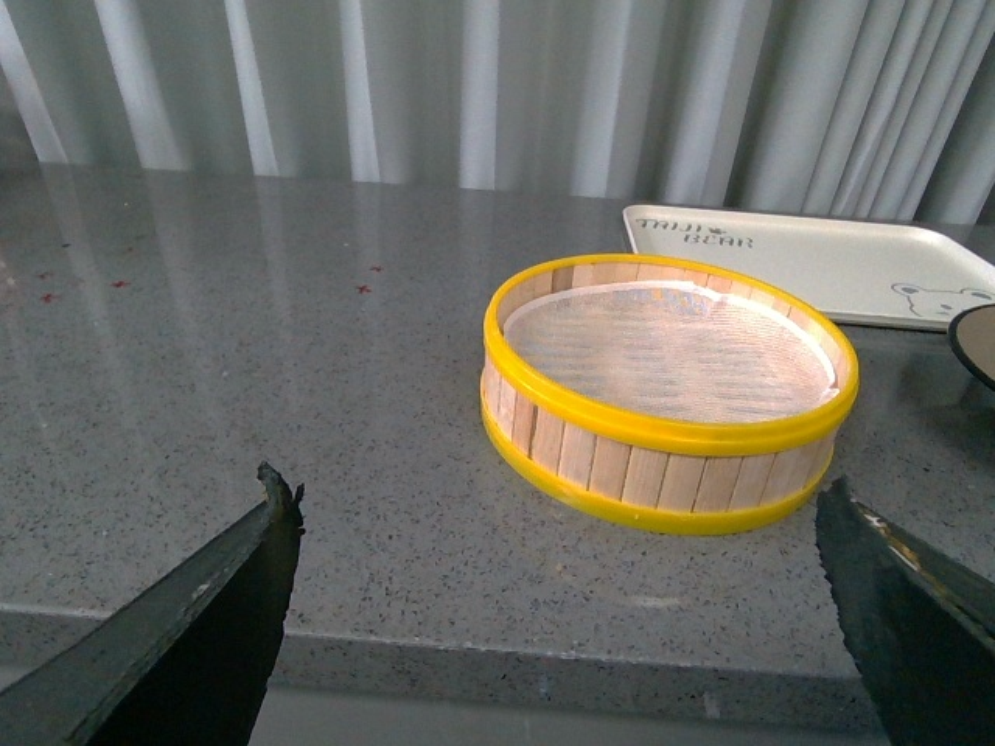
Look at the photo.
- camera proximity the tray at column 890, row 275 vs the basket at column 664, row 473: the basket
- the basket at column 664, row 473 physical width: 18.3 cm
